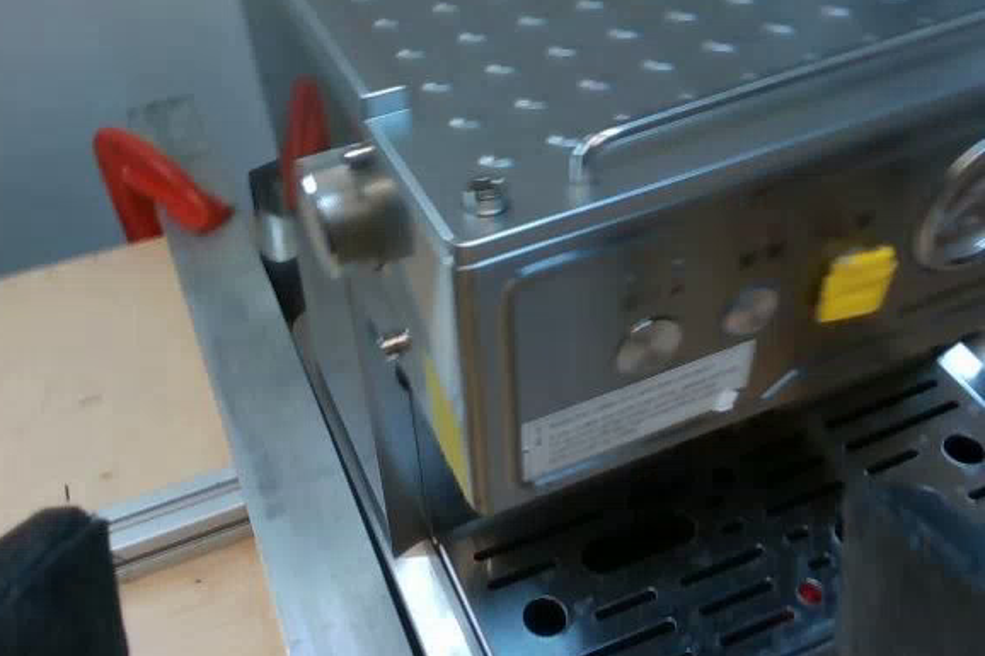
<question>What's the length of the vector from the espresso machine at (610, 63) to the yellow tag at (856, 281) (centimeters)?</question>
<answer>8.4</answer>
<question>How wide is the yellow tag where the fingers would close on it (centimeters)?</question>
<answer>1.9</answer>
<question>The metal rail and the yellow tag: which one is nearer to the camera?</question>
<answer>yellow tag</answer>
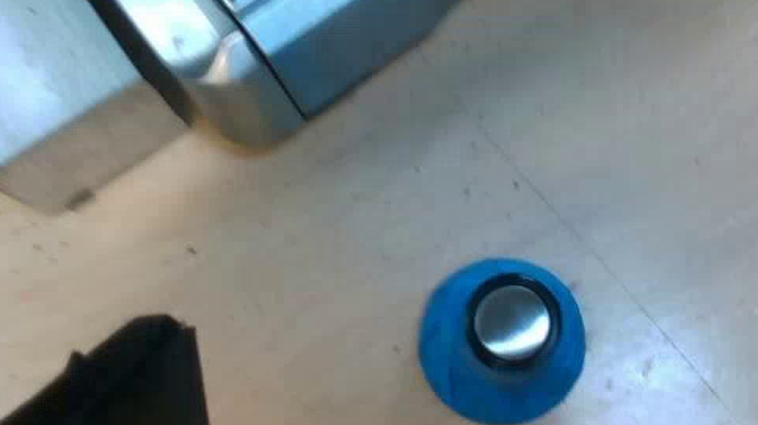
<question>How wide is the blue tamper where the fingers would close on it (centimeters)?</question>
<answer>5.0</answer>
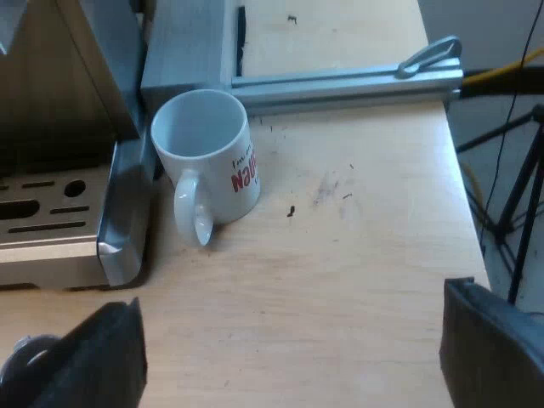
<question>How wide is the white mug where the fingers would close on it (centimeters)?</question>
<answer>7.5</answer>
